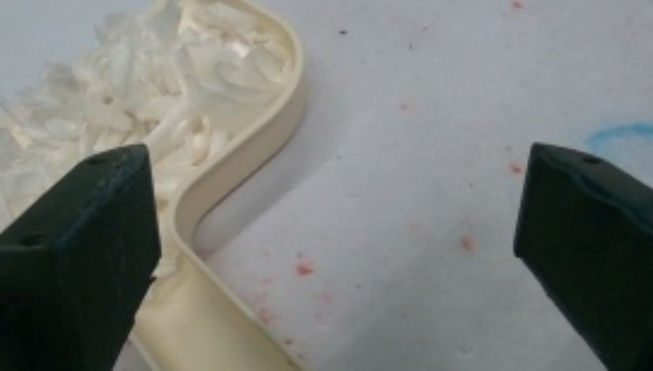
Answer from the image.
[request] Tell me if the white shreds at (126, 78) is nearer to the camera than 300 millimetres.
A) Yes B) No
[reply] A
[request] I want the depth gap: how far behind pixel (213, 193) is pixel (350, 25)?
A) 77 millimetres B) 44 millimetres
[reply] B
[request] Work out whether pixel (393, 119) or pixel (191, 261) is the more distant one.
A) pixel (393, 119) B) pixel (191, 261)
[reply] A
